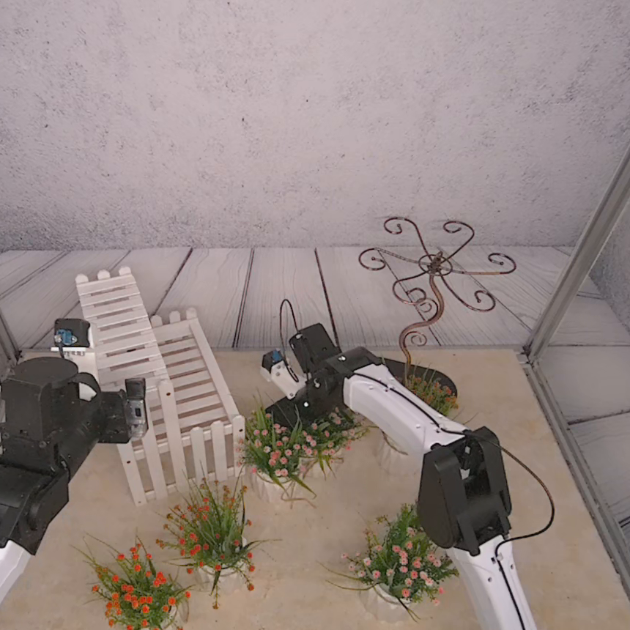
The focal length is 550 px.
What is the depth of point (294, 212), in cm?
102.2
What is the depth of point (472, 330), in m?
1.242
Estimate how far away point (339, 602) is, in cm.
87.4
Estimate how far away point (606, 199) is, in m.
0.979
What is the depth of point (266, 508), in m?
0.982
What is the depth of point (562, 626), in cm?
85.6
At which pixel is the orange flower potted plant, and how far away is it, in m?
(137, 601), 0.722 m
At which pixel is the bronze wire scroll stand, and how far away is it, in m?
(433, 267), 0.925 m
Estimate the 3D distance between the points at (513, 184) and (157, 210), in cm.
63.7
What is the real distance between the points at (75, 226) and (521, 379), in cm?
96.6
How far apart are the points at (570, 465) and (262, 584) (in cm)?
64.0
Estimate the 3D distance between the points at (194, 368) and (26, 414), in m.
0.556
